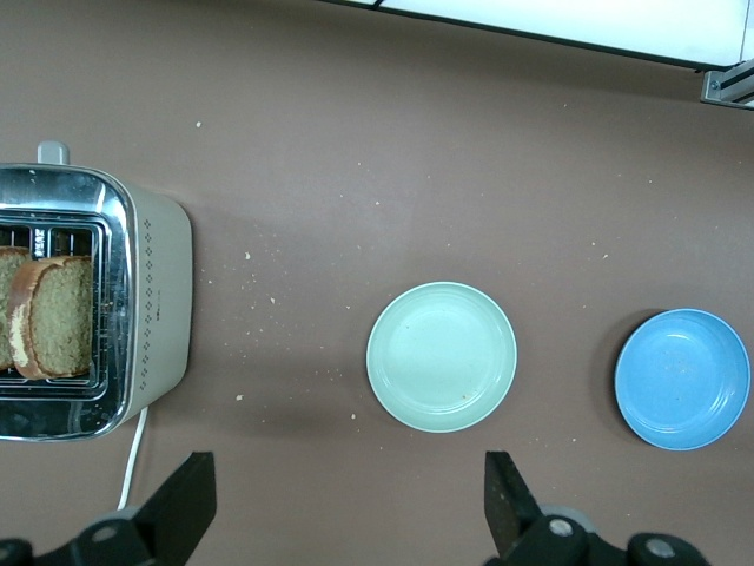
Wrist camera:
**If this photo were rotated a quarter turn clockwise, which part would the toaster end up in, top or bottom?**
top

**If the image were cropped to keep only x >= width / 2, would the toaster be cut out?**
yes

